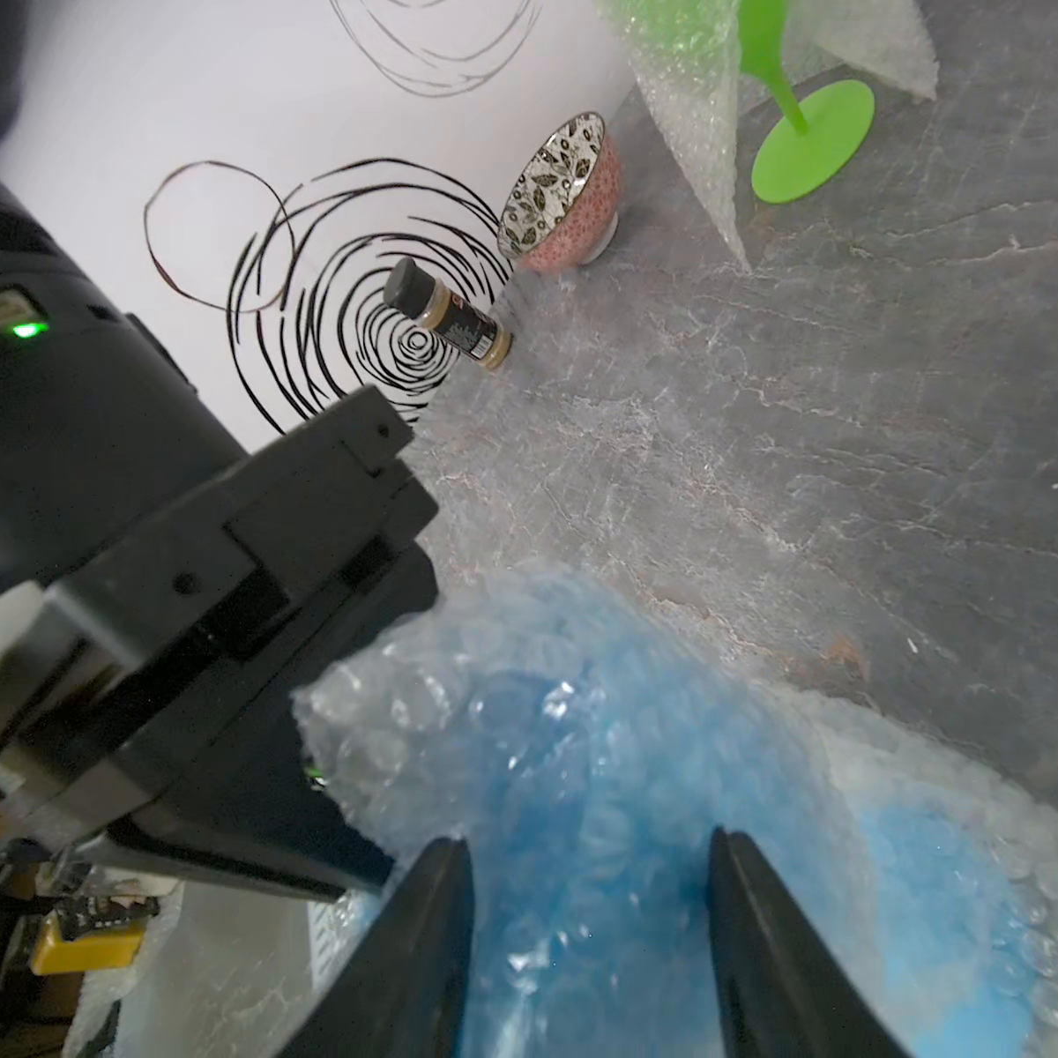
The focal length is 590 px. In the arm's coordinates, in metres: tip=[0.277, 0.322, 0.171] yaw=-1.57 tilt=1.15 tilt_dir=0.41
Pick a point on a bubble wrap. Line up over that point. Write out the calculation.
Bubble wrap: pixel (679, 34)
Going straight down, the gripper lands at: (593, 864)
Offset right in the picture ≈ 0.015 m
Offset up in the picture ≈ 0.313 m
Picture right, in the arm's axes = (cos(yaw), sin(yaw)) = (cos(-1.57), sin(-1.57)) = (0.001, -1.000)
Picture up, in the arm's axes = (-sin(yaw), cos(yaw)) = (1.000, 0.001)
Move = offset right × picture right + offset up × picture up = 0.015 × (0.001, -1.000) + 0.313 × (1.000, 0.001) = (0.313, -0.015) m
New position = tip + move = (0.277, 0.322) + (0.313, -0.015) = (0.590, 0.307) m
Distance to move = √(0.313² + (-0.015)²) = 0.313 m
Lined up before moving (within 0.02 m)? 0.313 ≥ 0.02, so no
